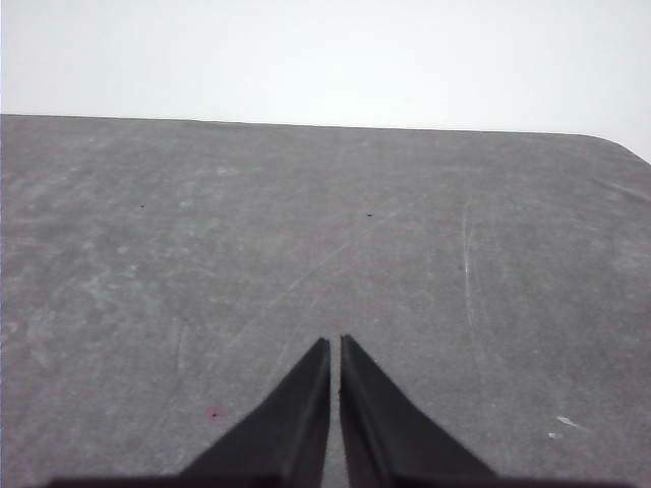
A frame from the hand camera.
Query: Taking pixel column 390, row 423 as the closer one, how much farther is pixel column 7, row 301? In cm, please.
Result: 24.7
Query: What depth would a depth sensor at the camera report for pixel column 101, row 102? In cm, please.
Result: 69.4
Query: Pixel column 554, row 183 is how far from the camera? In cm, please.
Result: 54.7
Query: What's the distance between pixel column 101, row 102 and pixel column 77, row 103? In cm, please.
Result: 3.6
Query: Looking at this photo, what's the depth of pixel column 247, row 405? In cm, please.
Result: 25.9
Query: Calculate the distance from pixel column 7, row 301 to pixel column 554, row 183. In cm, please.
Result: 55.1
